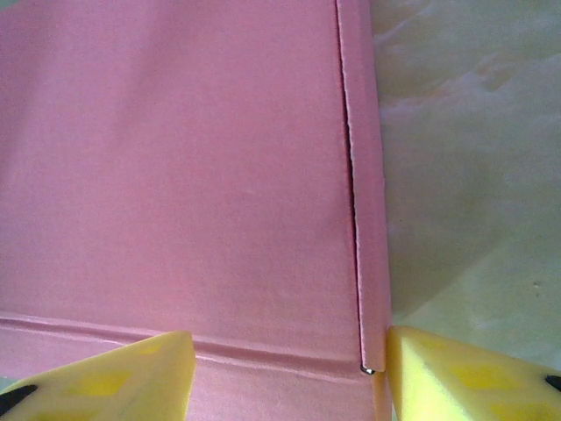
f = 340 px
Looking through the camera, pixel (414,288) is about 11 cm away.
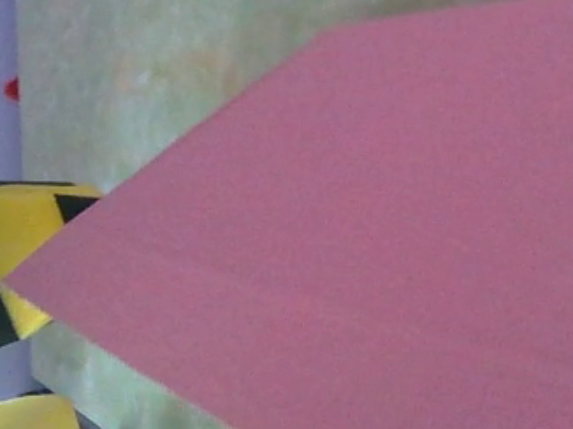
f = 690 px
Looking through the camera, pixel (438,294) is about 10 cm away.
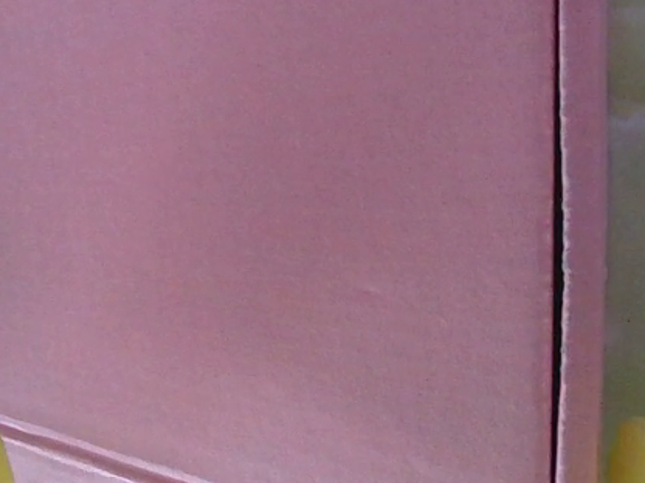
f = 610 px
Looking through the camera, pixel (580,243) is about 8 cm away.
